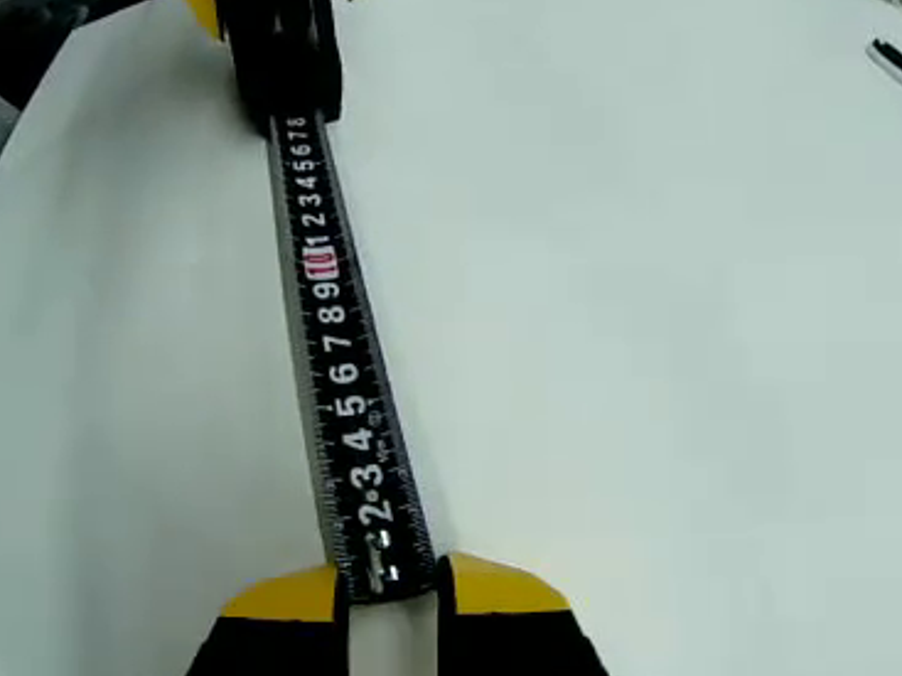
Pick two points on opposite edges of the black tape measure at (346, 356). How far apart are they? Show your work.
Physical size ~ 2.3 cm
Edges: (298, 368), (377, 349)
Size in the image = sqrt((377 - 298)**2 + (368 - 349)**2) = 81 px
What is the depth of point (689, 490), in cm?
13.1
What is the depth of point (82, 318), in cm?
17.6
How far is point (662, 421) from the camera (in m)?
0.143
